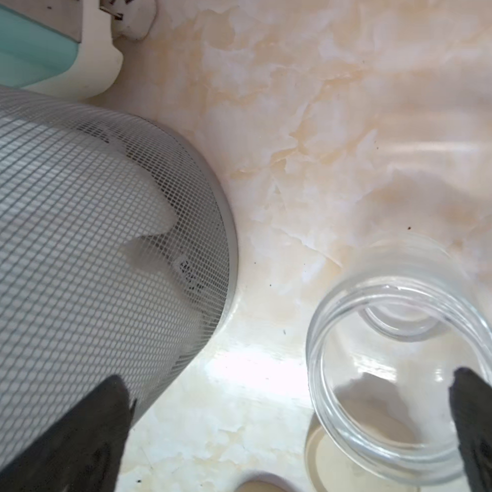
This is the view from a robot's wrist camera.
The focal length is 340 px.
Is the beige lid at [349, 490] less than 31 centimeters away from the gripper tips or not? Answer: Yes.
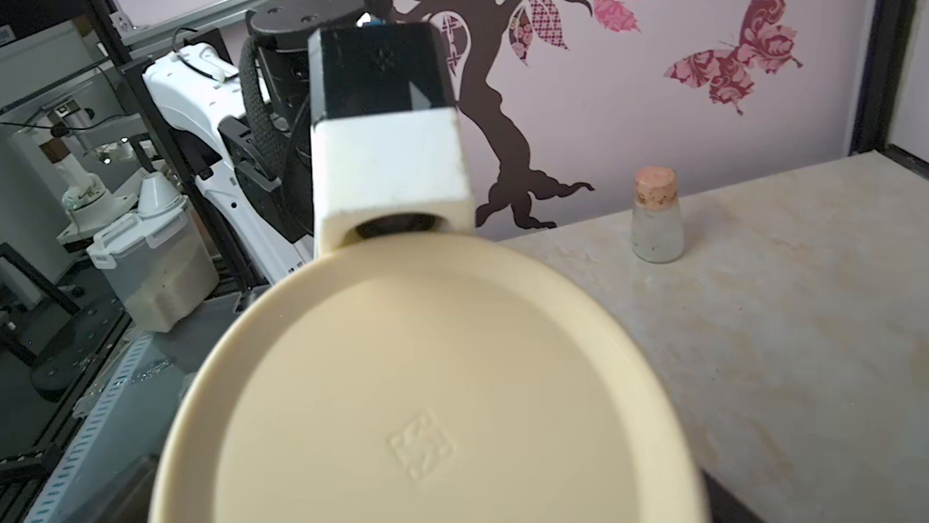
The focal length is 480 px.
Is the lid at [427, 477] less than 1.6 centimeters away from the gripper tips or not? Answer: No.
